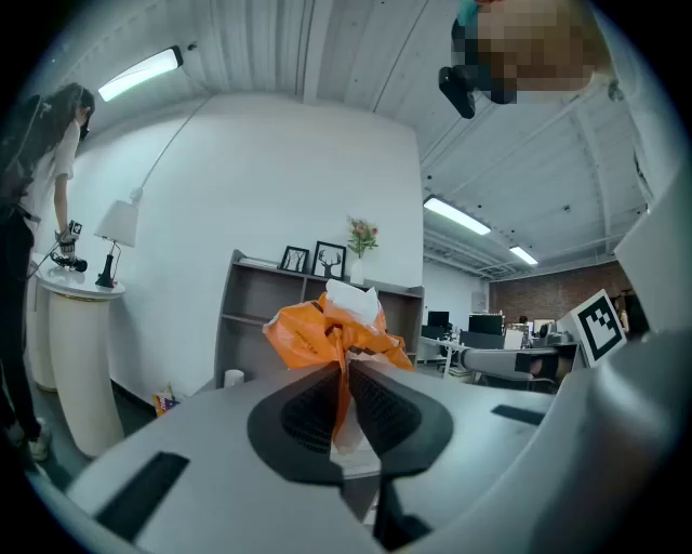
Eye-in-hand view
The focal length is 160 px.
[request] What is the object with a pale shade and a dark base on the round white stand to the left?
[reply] It is a table lamp.
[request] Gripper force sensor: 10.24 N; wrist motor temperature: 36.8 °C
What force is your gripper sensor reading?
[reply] 10.24 N
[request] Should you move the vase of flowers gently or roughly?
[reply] Gently
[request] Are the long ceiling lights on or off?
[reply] They are on
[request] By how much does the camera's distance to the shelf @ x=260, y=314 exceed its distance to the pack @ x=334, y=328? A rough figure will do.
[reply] 0.51 metres
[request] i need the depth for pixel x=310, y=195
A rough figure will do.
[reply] 0.80 metres
